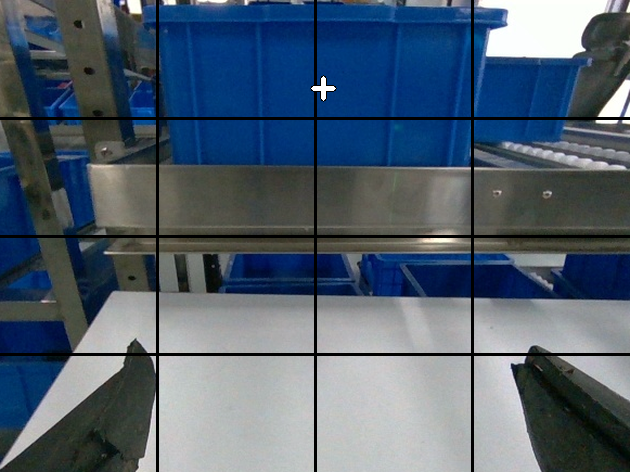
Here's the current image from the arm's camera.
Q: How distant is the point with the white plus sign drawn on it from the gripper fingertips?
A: Something like 0.41 metres.
